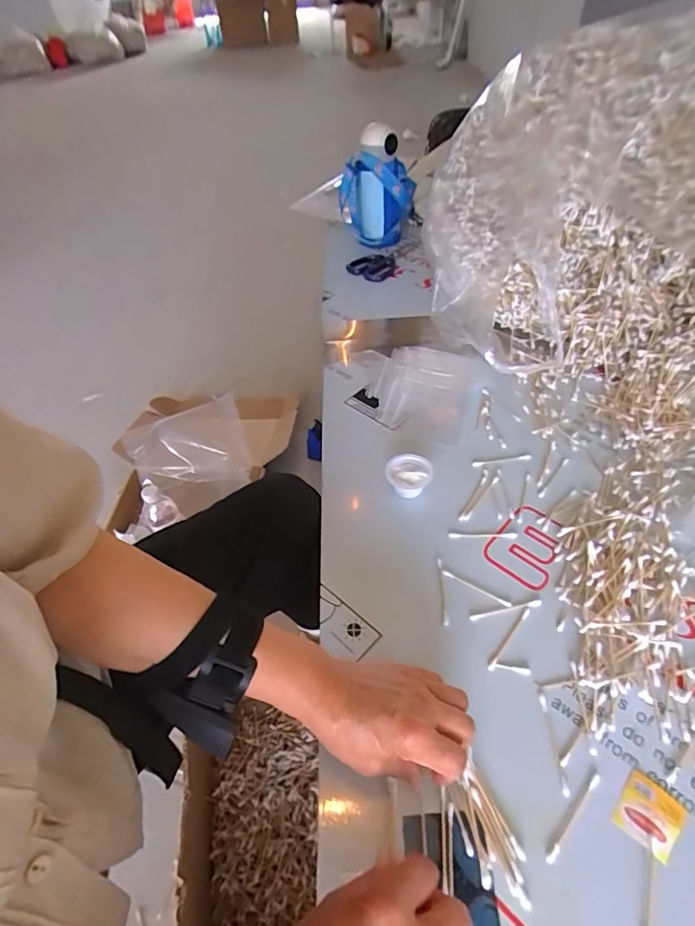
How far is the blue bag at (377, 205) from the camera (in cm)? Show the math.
Edge pixels: (370, 151), (370, 248)
True size ≈ 20.6 cm
Size in pixels = 248 - 151 = 97 px
Focal length ≈ 480 px
Depth = focal length × true size / size in pixels = 480 × 20.6 / 97 = 101.9 cm
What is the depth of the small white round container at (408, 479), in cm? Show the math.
Edge pixels: (384, 472), (433, 472)
True size ≈ 5.7 cm
Size in pixels = 433 - 384 = 49 px
Depth = focal length × true size / size in pixels = 480 × 5.7 / 49 = 55.8 cm
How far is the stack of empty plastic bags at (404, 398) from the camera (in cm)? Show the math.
Edge pixels: (348, 399), (457, 425)
True size ≈ 16.0 cm
Size in pixels = √((457 - 348)² + (425 - 399)²) = 112 px
Depth = focal length × true size / size in pixels = 480 × 16.0 / 112 = 68.6 cm
